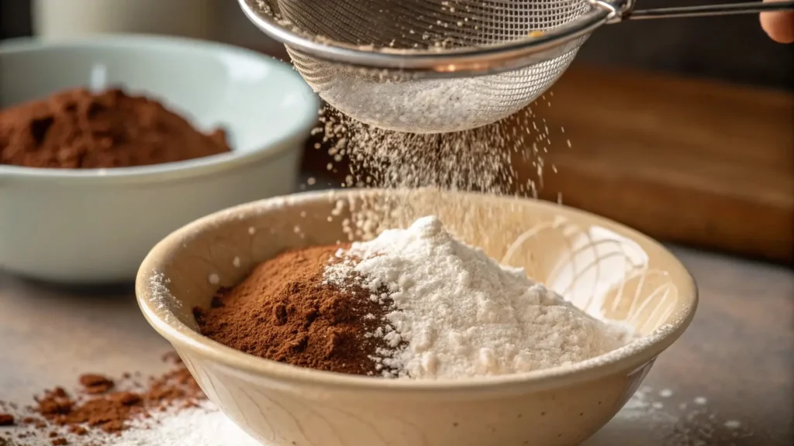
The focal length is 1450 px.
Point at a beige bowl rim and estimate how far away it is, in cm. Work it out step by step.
Pixel: (378, 383)
Opposite edges: (139, 300), (680, 336)
Size in the image = √((680 - 139)² + (336 - 300)²) = 542 px
True size ≈ 16.0 cm
Depth = focal length · true size / size in the image = 1450 · 16.0 / 542 = 42.8 cm
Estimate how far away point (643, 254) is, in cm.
51.8
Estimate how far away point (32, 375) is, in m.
0.530
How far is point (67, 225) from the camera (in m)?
0.565
